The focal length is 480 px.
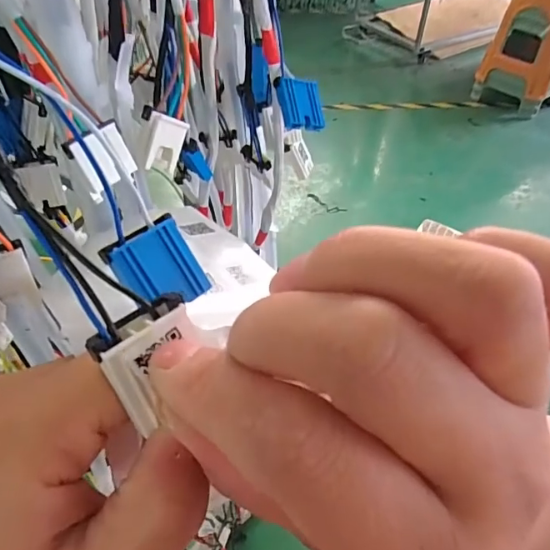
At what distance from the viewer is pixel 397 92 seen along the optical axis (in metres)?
2.440

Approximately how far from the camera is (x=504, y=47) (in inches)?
89.66

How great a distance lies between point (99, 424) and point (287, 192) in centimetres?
183.8

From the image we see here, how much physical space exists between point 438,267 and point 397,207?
1.820 m

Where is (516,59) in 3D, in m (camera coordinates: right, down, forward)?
(1.100, -0.982, 2.188)

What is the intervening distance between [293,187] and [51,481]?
187.9cm

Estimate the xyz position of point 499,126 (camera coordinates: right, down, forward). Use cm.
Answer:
(104.8, -69.4, 223.9)

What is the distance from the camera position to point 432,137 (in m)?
2.068

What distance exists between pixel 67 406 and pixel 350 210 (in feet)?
5.686

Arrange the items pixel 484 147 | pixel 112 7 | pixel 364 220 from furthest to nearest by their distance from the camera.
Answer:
pixel 484 147 → pixel 364 220 → pixel 112 7

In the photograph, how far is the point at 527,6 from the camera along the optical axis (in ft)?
6.920

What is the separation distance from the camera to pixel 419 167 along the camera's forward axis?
6.867 ft

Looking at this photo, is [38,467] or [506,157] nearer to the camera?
[38,467]

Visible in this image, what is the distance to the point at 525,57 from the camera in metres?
2.246

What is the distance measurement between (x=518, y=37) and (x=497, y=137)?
51.8cm

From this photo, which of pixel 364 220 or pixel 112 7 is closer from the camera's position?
pixel 112 7

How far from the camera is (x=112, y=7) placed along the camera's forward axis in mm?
185

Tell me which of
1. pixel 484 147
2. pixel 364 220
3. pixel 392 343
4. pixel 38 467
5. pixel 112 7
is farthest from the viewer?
pixel 484 147

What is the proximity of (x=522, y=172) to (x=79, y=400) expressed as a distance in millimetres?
2373

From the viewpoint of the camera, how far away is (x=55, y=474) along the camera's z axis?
107 mm

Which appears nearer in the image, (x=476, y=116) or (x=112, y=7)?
(x=112, y=7)

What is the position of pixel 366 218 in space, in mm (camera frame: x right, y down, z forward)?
(339, -209, 1782)

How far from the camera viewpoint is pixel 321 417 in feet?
0.270
